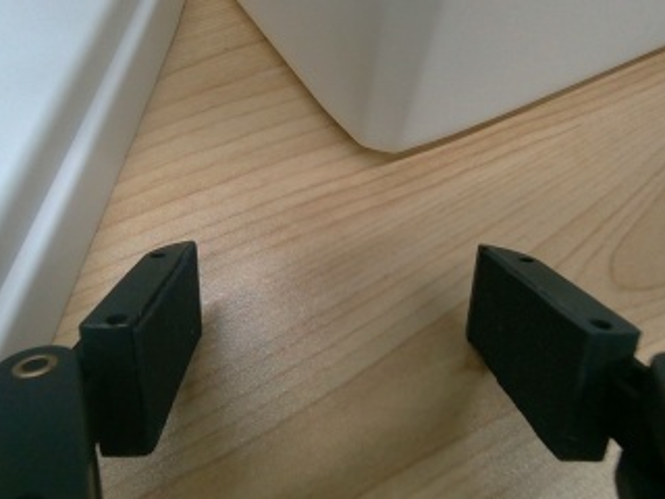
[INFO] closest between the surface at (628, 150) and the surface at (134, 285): The surface at (134, 285)
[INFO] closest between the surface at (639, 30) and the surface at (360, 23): The surface at (360, 23)
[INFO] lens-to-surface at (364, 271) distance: 12 cm
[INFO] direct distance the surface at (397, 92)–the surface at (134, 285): 7 cm
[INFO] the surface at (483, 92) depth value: 11 cm
